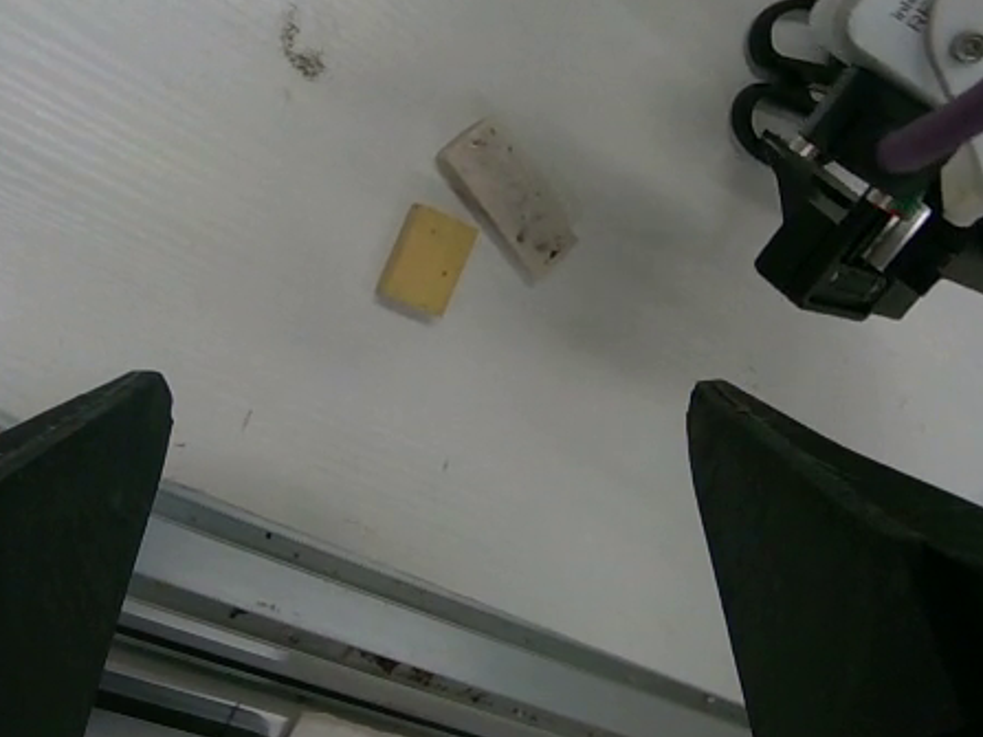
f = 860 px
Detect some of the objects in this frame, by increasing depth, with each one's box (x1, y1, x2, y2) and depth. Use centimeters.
1. beige wooden block: [376, 205, 477, 317]; 28.1 cm
2. beige wooden block: [438, 119, 576, 279]; 28.6 cm

